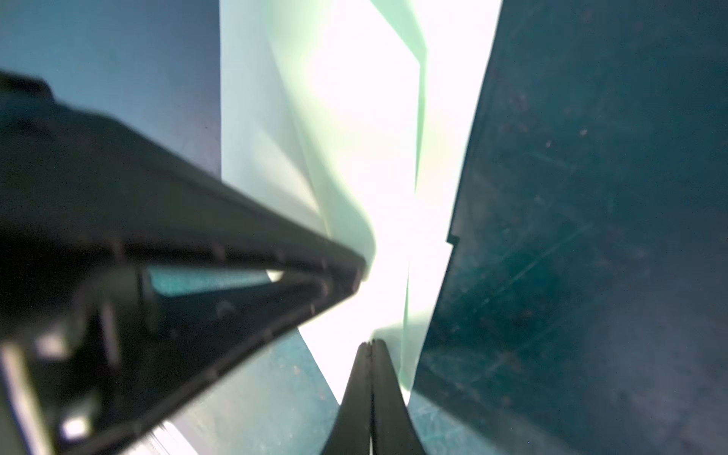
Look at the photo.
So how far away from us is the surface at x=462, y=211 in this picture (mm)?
Somewhere near 73 mm.

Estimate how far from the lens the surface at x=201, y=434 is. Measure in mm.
Roughly 184 mm.

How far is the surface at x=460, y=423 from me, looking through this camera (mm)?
It's roughly 88 mm from the lens.

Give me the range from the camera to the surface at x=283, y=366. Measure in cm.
I'd estimate 12.5 cm.

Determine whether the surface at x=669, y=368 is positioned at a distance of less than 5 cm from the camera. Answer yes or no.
no

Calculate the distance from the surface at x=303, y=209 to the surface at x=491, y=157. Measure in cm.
The distance is about 6.7 cm.

